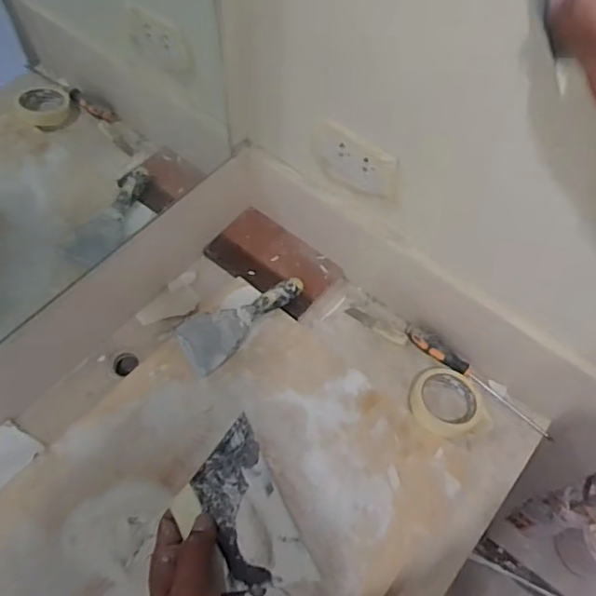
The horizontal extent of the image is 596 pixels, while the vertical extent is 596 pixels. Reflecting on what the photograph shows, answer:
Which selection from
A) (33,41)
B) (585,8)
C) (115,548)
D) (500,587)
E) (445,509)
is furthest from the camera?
(500,587)

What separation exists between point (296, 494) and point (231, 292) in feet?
1.042

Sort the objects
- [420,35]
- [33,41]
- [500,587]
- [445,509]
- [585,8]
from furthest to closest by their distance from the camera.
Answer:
[500,587] → [33,41] → [445,509] → [420,35] → [585,8]

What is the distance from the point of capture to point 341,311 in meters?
0.890

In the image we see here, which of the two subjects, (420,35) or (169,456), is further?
(169,456)

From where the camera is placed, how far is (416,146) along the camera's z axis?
2.186ft

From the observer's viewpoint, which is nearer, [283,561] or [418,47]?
[283,561]

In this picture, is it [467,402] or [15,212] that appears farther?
[15,212]

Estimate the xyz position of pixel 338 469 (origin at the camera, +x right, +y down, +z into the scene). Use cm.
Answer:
(5.4, 23.0, 75.6)

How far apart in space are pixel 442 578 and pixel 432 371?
0.903 ft

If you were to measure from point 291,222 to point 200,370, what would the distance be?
27.8cm

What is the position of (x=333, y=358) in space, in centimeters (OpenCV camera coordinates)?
(5.4, 9.0, 85.1)

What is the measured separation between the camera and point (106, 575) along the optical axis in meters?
0.667

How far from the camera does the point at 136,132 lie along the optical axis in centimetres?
106.1

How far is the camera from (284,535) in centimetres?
43.7

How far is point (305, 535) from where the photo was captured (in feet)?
2.294

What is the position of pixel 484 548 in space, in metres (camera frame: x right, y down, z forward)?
(0.484, 0.648, 1.466)

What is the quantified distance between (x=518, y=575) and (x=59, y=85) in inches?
60.53

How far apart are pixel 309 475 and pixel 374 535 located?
11.0 cm

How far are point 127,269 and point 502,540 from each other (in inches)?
47.84

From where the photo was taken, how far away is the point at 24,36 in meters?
1.116

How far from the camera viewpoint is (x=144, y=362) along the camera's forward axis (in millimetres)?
817

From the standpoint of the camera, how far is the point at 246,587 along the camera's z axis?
442mm
